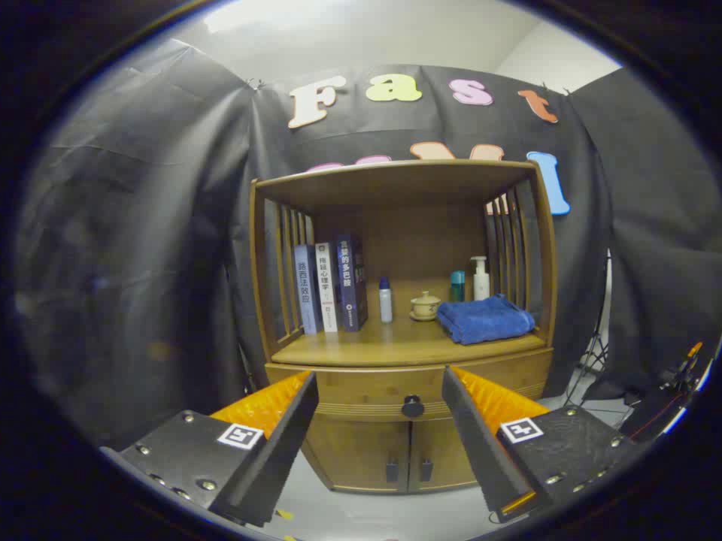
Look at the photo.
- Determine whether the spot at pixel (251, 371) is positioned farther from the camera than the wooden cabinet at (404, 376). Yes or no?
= Yes.
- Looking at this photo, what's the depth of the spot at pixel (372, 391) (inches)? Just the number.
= 15
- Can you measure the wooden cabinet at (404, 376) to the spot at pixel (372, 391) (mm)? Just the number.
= 68
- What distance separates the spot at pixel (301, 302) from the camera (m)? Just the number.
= 0.60
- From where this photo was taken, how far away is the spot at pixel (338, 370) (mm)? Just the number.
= 396
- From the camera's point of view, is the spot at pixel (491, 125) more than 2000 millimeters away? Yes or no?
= No.
